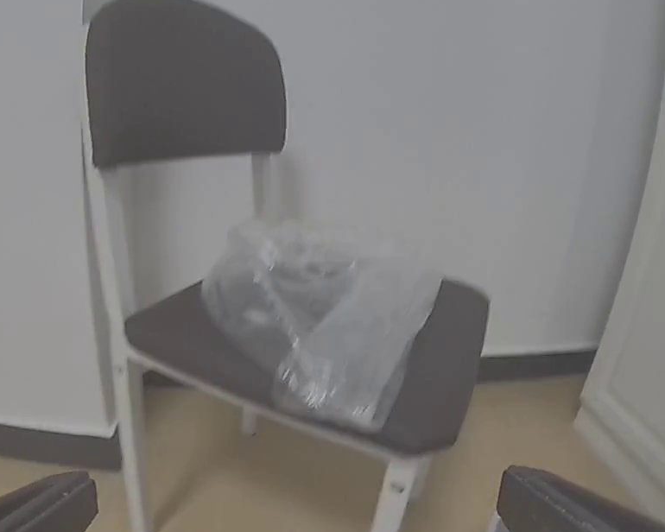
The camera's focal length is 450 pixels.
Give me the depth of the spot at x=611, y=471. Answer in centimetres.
89.3 centimetres
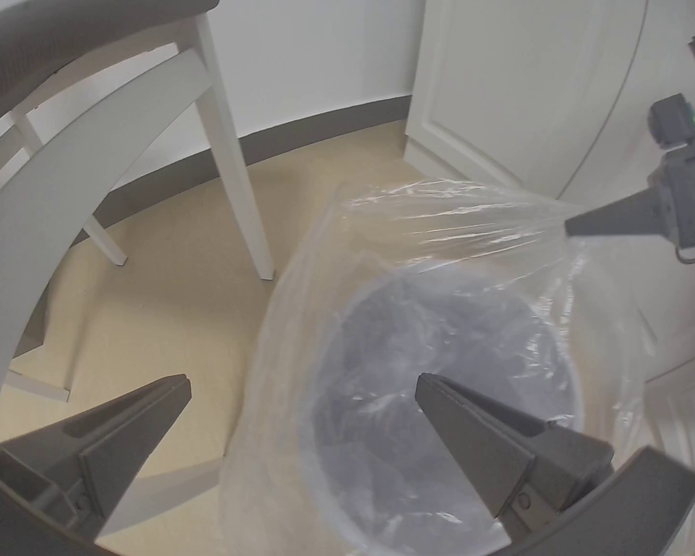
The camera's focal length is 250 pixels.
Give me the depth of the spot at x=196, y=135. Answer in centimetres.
47.9 centimetres
